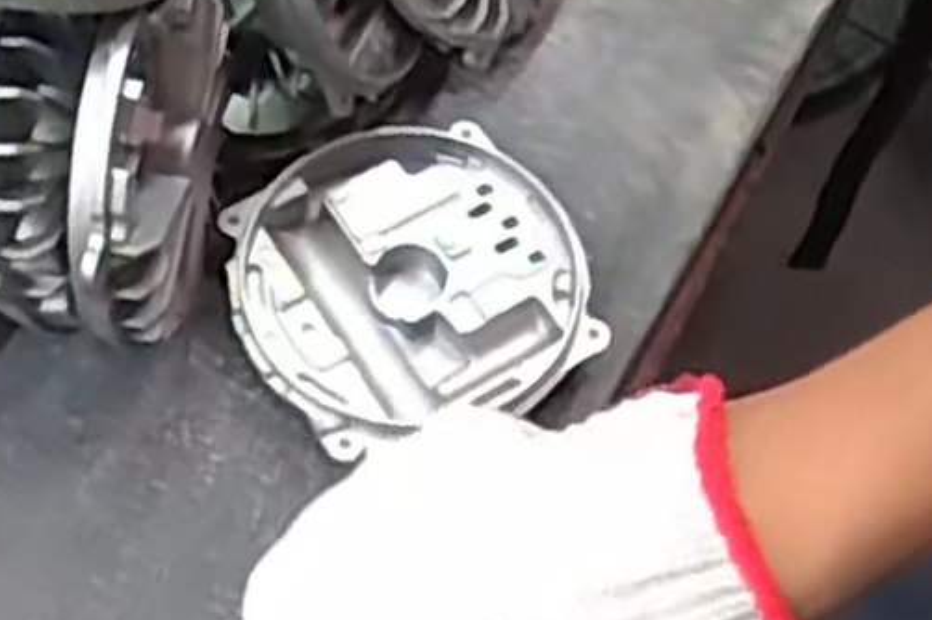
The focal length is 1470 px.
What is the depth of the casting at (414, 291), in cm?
46.7
